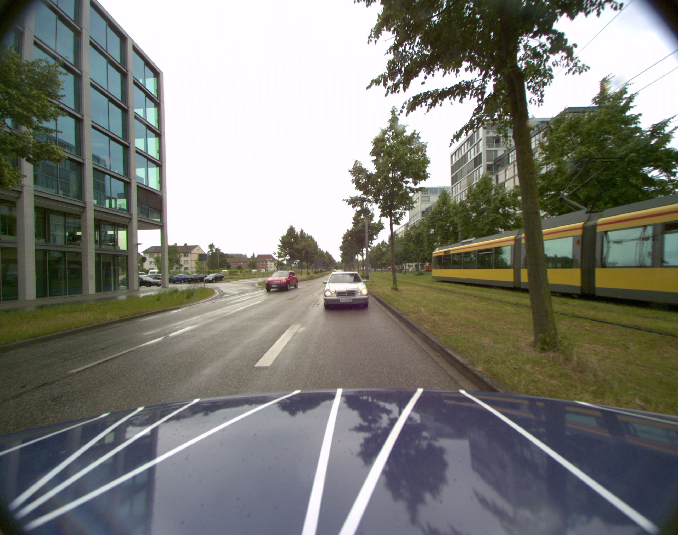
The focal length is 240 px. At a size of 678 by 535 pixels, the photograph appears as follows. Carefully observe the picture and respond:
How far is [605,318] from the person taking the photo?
6.63 meters

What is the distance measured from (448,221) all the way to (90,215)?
122ft

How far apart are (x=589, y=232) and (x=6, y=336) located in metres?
18.3

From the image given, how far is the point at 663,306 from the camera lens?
6574mm

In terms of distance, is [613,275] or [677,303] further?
[613,275]

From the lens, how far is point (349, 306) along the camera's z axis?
888 centimetres

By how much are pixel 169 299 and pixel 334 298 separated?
37.5 feet

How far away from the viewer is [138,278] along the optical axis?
23309mm

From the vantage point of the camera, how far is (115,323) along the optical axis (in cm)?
791

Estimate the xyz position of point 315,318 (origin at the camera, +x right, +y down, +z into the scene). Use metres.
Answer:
(-0.87, 1.67, 8.30)

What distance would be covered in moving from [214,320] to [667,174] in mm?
21032

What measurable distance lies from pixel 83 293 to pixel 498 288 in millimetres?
30756

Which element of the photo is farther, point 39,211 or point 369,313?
point 39,211

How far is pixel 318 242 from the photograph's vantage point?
206 ft

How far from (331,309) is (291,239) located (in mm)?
35463

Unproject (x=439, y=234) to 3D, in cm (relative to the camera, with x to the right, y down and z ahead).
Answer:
(1468, -532, 3528)

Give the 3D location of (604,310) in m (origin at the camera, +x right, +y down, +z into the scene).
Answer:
(8.33, 1.27, 7.51)

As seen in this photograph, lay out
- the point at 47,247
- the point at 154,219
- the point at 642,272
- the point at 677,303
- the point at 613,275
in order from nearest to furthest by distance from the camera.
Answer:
the point at 677,303
the point at 642,272
the point at 613,275
the point at 47,247
the point at 154,219

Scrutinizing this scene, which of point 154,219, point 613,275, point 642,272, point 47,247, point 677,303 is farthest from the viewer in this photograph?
point 154,219

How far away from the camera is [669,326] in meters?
5.53

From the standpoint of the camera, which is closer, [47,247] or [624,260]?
[624,260]

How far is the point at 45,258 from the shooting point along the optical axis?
62.6ft

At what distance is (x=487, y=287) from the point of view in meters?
16.3
